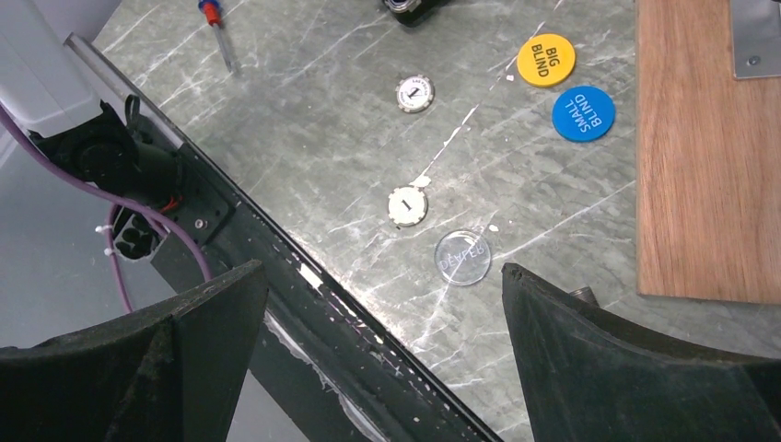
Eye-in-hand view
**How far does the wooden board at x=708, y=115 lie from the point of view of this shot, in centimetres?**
It's 31.0 centimetres away.

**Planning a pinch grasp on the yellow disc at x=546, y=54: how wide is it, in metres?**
I'd estimate 0.050 metres.

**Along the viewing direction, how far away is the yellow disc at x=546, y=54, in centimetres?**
About 36.2 centimetres.

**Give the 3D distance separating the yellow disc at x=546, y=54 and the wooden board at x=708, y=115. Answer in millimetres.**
I get 138 millimetres.

